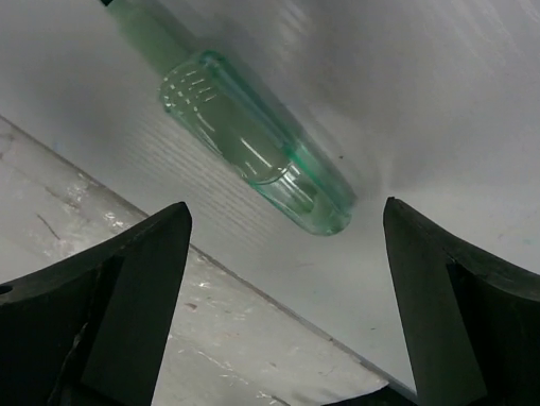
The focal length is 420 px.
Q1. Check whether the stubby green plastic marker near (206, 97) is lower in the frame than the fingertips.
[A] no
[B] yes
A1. A

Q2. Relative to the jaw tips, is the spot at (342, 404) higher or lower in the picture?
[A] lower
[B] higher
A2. A

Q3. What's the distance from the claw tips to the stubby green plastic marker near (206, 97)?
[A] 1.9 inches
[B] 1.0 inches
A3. A

